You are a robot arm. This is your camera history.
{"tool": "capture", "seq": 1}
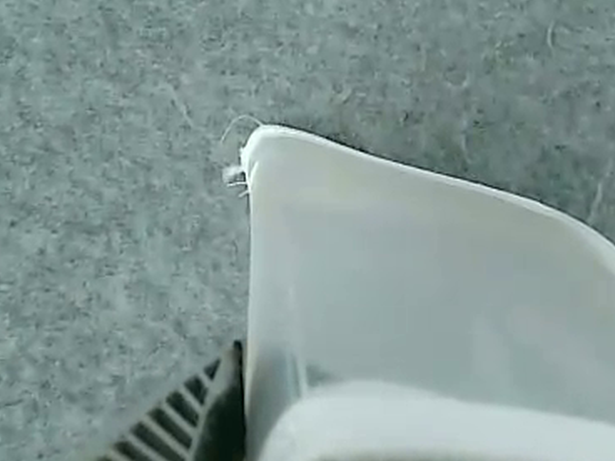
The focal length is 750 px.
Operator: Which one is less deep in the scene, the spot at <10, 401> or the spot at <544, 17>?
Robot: spot at <10, 401>
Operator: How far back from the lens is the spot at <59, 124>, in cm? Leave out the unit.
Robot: 30.5
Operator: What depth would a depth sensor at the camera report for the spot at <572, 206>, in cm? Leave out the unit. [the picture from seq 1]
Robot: 31.7
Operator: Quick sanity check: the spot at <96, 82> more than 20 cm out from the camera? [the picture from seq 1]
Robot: yes
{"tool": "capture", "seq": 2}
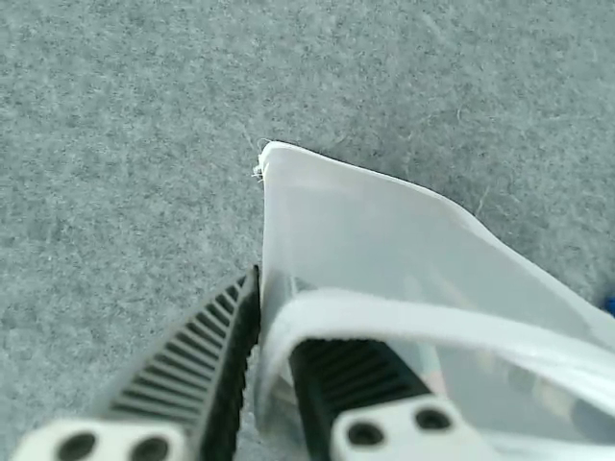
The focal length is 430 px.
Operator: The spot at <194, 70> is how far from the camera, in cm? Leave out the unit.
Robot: 31.4
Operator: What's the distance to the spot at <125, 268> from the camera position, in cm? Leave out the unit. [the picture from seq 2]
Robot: 27.9
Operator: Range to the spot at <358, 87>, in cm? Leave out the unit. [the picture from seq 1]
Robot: 32.2
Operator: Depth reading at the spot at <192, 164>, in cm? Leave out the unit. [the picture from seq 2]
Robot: 29.9
